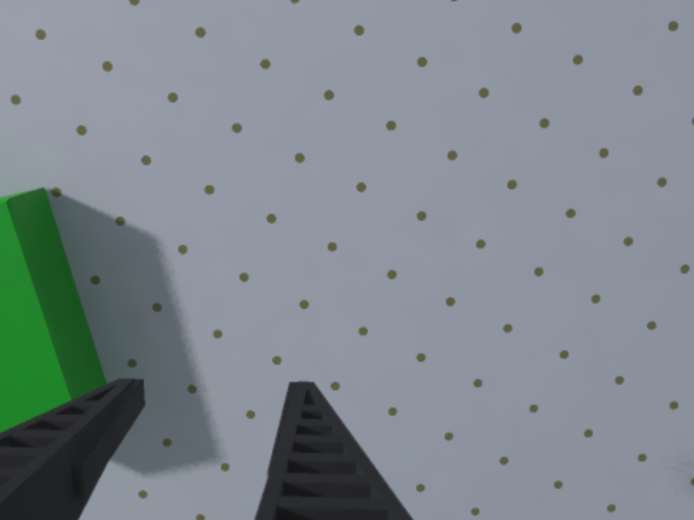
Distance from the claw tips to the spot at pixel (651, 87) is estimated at 198 mm.
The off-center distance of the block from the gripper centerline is 90 mm left.
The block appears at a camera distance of 235 mm.
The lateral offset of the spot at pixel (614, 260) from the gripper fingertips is 130 mm right.
